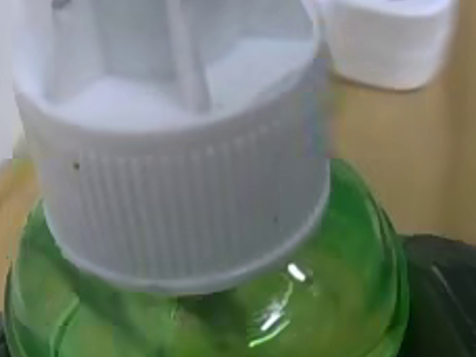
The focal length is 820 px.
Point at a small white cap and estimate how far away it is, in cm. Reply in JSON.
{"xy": [172, 69], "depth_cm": 6.3}
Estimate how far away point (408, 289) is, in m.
0.084
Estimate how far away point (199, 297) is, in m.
0.073
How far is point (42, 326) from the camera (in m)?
0.079
